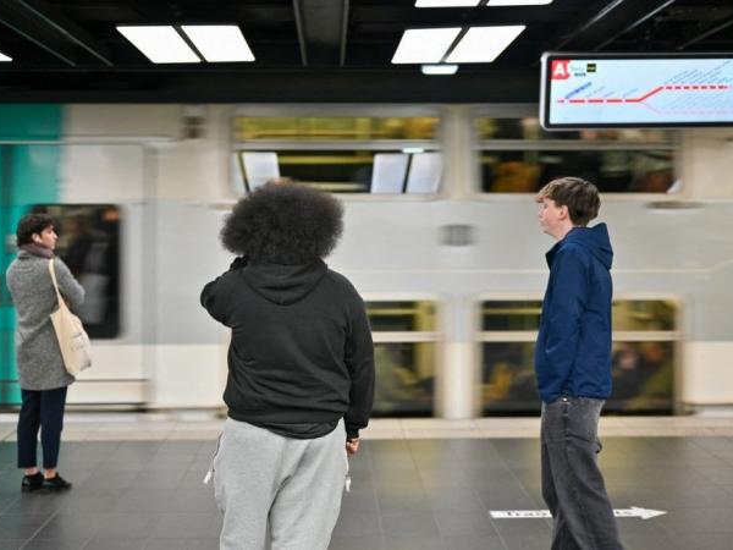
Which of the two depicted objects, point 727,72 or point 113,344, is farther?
point 113,344

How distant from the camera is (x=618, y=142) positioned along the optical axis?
23.9 ft

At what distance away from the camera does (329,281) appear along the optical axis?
2.88 metres

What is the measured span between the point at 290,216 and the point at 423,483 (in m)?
3.38

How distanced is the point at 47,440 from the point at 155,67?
121 inches

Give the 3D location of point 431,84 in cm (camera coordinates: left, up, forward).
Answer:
(-52, 151, 718)

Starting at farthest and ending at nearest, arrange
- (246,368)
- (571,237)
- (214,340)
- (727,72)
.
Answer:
(214,340)
(727,72)
(571,237)
(246,368)

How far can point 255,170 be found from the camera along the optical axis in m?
7.14

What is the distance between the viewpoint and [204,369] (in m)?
7.14

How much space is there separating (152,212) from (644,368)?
4.14 metres

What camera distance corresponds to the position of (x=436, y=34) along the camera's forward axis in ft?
20.0

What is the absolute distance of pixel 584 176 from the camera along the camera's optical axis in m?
7.29

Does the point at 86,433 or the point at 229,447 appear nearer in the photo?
the point at 229,447

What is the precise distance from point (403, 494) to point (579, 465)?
206 cm

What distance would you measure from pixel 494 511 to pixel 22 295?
3051 mm

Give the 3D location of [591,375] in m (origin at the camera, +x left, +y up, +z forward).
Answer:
(-0.91, -0.41, 3.66)

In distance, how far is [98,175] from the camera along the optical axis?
7188 mm

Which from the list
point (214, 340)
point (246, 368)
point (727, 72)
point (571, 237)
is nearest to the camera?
point (246, 368)

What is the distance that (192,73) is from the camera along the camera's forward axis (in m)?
7.07

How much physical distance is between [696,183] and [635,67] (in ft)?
5.61

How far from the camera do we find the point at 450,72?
23.4ft

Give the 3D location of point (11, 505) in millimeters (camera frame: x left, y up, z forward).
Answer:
(2076, -1347, 5301)

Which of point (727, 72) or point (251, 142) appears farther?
point (251, 142)
